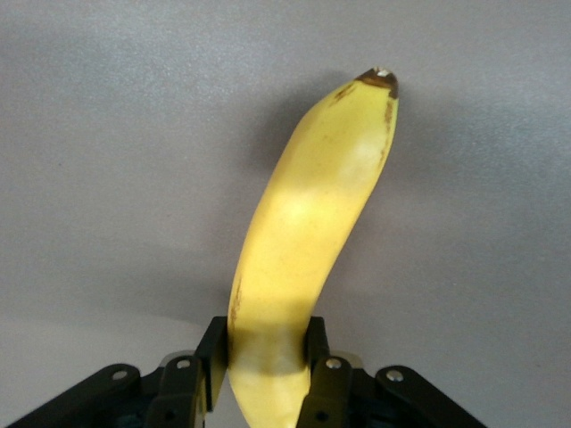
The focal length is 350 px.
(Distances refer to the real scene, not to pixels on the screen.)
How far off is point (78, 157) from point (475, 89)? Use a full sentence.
The distance separating point (475, 89) and point (78, 157) is roughly 17.4 cm.
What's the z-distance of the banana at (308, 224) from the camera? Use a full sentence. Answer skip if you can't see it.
The banana at (308, 224) appears at a camera distance of 12.3 cm.
